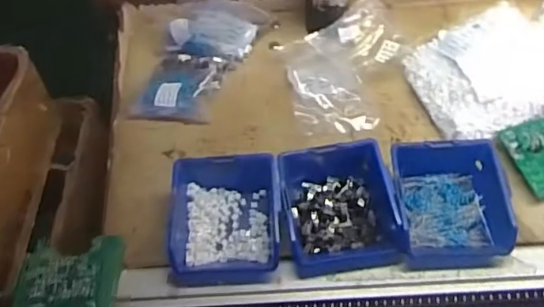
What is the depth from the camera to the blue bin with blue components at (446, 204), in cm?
62.8
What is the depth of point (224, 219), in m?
0.613
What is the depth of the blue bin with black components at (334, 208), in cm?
64.5
